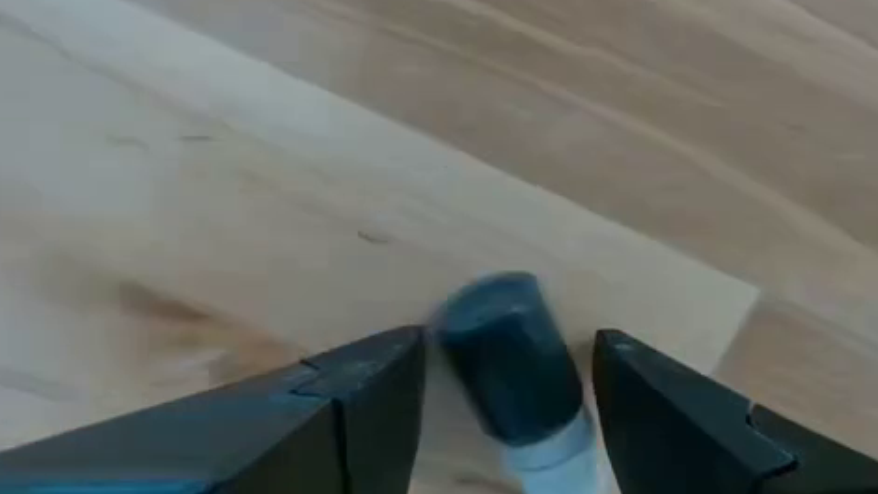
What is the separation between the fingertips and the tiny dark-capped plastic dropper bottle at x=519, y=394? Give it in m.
0.008 m

